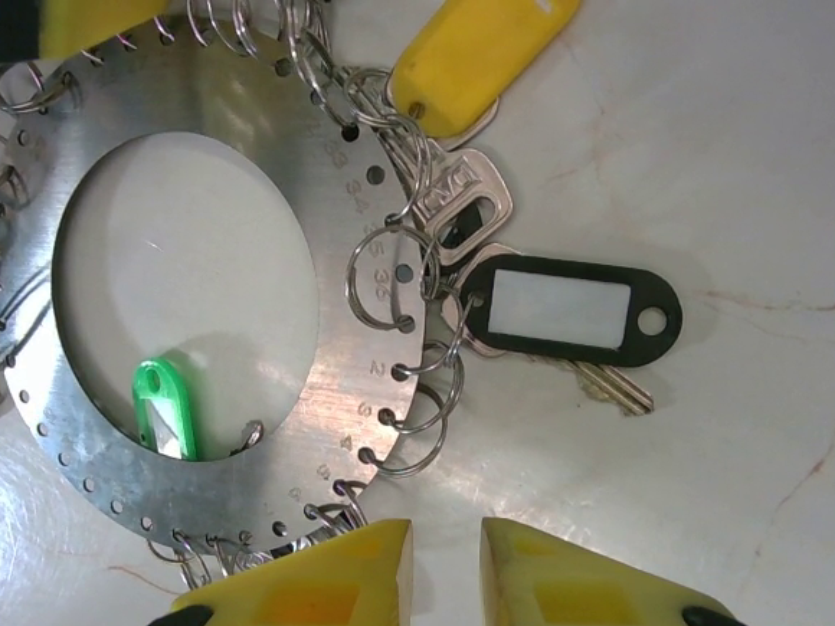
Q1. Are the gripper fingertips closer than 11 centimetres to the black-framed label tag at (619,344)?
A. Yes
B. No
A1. A

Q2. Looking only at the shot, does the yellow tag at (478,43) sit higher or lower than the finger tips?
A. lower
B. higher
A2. B

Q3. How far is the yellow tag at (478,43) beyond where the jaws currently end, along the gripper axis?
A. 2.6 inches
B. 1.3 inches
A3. A

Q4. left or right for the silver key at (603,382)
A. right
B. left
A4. A

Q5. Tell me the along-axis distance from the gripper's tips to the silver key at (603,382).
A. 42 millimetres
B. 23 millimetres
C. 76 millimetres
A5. A

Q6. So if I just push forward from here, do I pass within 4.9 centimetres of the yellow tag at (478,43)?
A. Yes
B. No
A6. B

